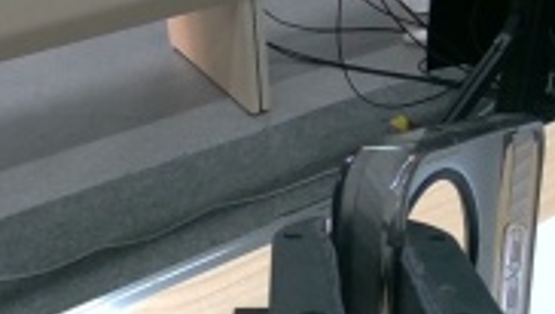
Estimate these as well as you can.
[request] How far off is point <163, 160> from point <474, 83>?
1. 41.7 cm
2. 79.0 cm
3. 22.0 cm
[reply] 2
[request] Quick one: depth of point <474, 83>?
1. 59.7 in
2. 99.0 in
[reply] 1
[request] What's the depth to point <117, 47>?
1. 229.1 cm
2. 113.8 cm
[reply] 1
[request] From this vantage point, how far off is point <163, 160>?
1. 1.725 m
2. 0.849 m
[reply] 1
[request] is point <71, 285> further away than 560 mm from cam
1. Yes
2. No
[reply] 1
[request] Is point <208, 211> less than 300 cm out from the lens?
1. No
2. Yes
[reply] 2
